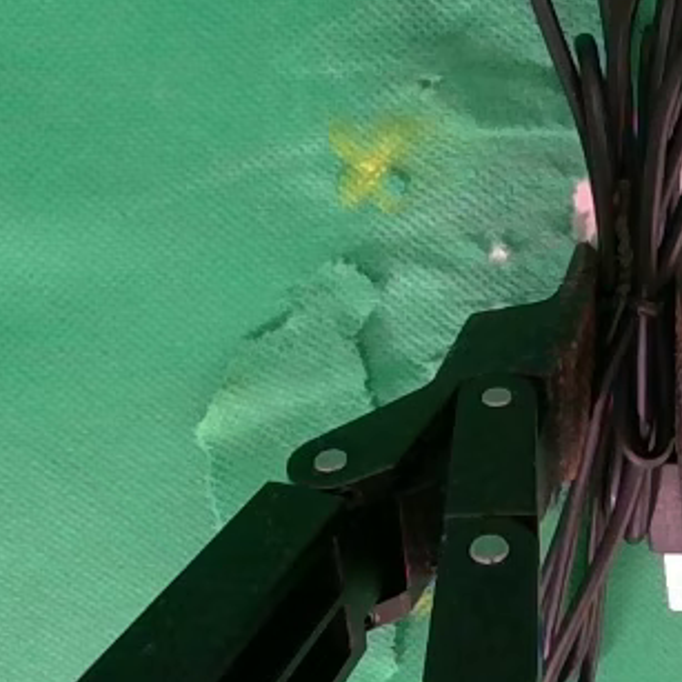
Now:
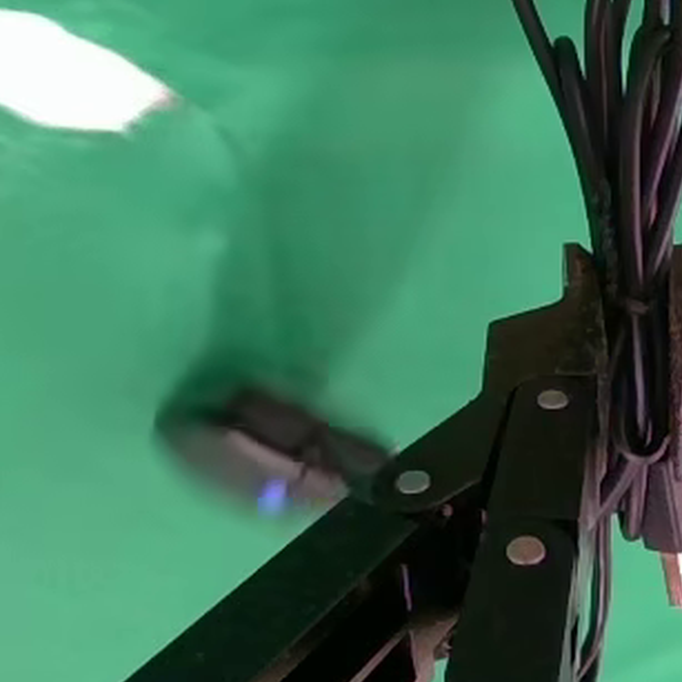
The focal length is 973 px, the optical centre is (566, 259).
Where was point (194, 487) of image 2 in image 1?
out of view
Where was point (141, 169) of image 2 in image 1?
out of view
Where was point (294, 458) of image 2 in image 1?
out of view
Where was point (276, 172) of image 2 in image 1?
out of view
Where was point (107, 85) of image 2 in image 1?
out of view
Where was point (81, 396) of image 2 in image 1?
out of view
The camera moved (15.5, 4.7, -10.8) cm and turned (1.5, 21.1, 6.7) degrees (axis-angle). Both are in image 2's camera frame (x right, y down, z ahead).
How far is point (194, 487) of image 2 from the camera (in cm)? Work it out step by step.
In image 1: out of view, so can't triangulate
Estimated depth ≈ 33.0 cm
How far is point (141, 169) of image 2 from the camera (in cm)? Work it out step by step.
In image 1: out of view, so can't triangulate
Estimated depth ≈ 30.5 cm
